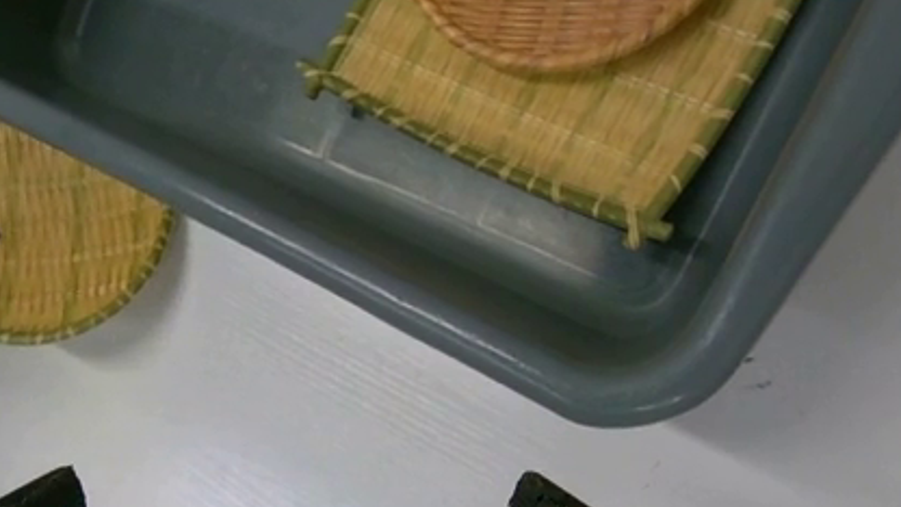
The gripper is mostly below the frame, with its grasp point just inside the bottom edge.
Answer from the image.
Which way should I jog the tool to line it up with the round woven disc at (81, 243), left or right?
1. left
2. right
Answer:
1
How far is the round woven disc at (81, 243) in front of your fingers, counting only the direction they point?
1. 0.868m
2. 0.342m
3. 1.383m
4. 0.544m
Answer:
2
